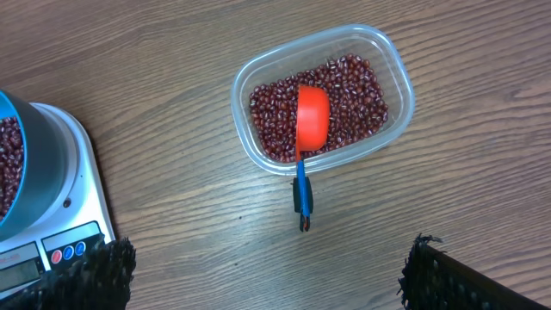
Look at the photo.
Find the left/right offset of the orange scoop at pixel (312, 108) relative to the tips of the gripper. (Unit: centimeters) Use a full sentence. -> The sideways correction needed to align the end effector with the orange scoop at pixel (312, 108) is 3.5 centimeters to the right.
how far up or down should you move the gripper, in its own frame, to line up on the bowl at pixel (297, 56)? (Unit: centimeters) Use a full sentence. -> The gripper's vertical error to the bowl at pixel (297, 56), expressed in its own frame, is 4.4 centimeters up.
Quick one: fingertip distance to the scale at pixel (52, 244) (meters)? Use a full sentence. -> The scale at pixel (52, 244) is located 0.329 meters from the end effector's fingertips.
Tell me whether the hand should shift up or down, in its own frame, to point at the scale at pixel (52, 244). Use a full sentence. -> In gripper coordinates, the vertical direction toward the scale at pixel (52, 244) is down.
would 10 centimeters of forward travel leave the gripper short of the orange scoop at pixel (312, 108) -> Yes
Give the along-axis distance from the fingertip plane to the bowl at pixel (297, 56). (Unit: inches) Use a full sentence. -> For the fingertips to be even with the bowl at pixel (297, 56), the arm must advance 8.4 inches.
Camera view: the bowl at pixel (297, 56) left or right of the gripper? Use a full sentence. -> To grasp the bowl at pixel (297, 56), the jaws have to slide right.
